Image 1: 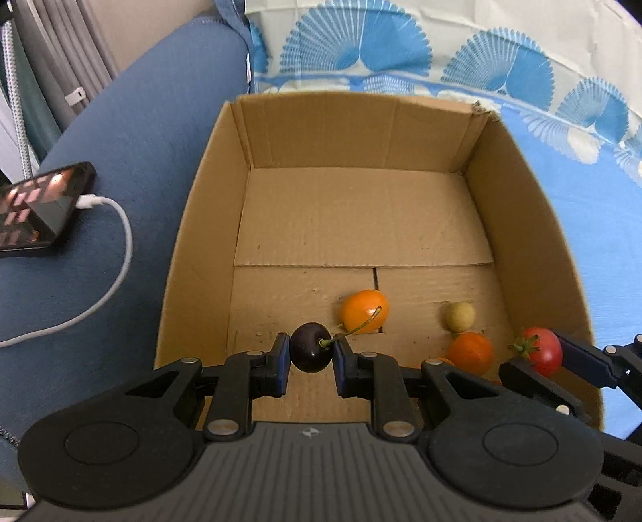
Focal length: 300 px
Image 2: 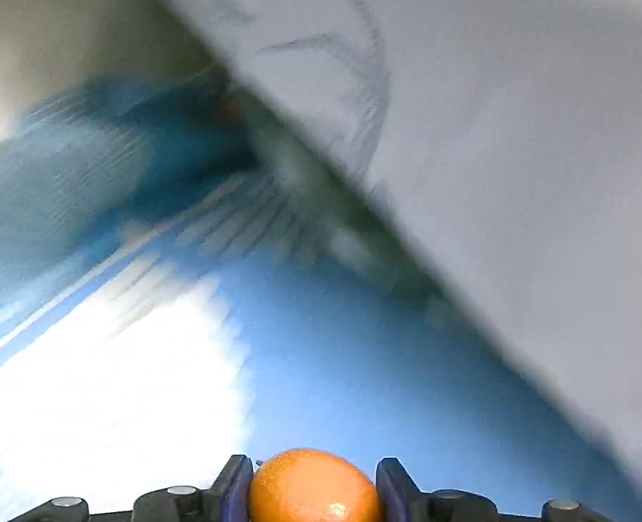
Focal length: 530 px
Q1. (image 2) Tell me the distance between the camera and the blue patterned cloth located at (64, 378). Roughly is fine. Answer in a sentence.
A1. That's 15 centimetres.

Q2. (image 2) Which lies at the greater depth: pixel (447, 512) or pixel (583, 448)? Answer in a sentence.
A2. My answer is pixel (583, 448).

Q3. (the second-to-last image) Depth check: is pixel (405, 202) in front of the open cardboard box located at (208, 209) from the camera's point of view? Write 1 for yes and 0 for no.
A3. 0

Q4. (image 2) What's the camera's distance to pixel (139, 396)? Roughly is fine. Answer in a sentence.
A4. Its depth is about 15 centimetres.

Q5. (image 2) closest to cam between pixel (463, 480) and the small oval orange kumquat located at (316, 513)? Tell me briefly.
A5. The small oval orange kumquat located at (316, 513).

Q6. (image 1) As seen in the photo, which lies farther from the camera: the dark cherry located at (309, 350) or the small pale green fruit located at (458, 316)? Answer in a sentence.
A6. The small pale green fruit lies farther out.

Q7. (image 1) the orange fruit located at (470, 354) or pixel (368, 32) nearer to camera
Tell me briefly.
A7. Should be the orange fruit located at (470, 354).

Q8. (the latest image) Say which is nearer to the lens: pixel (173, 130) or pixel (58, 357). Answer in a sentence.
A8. Pixel (58, 357) sits closer.

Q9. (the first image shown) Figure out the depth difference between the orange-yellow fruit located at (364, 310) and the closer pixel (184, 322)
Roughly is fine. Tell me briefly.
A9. 6 centimetres behind.

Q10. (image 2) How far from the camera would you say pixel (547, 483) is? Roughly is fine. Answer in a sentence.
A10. It's roughly 13 centimetres from the lens.

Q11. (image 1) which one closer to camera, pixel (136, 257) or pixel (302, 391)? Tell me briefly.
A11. Pixel (136, 257), by the look of it.

